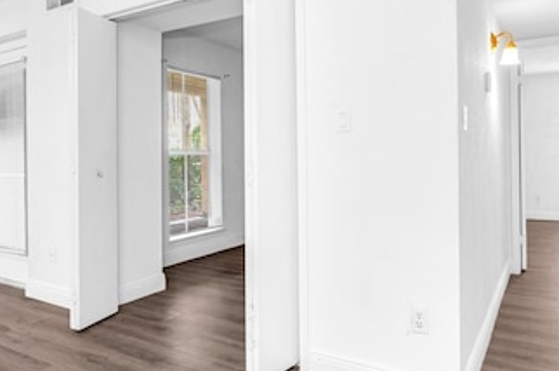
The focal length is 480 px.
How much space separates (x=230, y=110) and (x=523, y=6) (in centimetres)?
329

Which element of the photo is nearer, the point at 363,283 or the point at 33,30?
the point at 363,283

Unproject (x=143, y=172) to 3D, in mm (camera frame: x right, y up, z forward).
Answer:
(-1160, 119, 3967)

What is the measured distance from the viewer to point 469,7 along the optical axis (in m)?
2.56

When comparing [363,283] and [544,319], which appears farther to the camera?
[544,319]

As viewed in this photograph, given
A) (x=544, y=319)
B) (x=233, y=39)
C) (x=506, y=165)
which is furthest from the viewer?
(x=233, y=39)

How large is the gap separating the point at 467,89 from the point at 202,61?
3.64m

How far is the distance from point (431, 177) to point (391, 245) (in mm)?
377

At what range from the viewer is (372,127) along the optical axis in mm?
2351

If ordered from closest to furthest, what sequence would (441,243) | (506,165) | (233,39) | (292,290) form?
1. (441,243)
2. (292,290)
3. (506,165)
4. (233,39)

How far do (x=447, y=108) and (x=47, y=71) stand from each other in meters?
3.17

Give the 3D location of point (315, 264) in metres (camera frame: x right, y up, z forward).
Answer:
(0.18, -0.41, 2.56)

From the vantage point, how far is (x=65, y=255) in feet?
12.5

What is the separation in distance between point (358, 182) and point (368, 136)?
9.4 inches

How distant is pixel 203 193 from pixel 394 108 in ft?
12.4

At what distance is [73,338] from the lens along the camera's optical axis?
3.09 metres

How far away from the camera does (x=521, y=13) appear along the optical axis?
13.5 feet

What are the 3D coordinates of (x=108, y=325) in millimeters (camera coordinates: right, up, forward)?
(-1204, -966, 3342)

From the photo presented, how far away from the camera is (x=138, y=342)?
9.94 ft

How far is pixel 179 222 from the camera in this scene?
540cm

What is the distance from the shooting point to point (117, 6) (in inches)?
129

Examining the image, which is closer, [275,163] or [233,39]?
[275,163]

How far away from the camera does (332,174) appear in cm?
248
